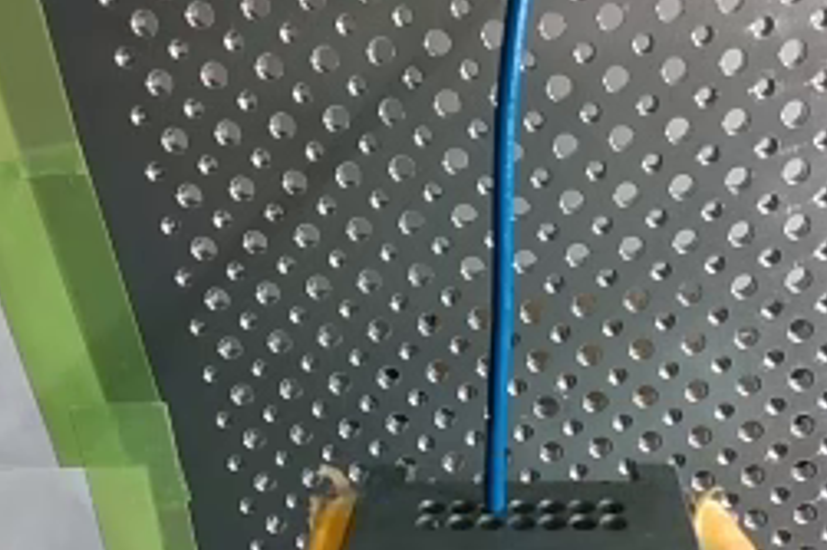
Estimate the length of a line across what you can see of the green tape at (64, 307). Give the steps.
Actual size ≈ 4.9 cm
Edges: (28, 374), (138, 340)
Size in pixels = √((138 - 28)² + (374 - 340)²) = 115 px
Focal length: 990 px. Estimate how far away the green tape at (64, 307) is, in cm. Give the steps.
Depth = focal length · actual size / size in pixels = 990 · 4.9 / 115 = 42.2 cm
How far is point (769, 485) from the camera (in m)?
0.405
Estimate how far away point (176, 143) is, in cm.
36.4
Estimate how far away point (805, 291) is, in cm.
37.2
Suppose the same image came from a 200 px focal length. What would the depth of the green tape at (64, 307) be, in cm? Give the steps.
Depth = focal length · actual size / size in pixels = 200 · 4.9 / 115 = 8.5 cm
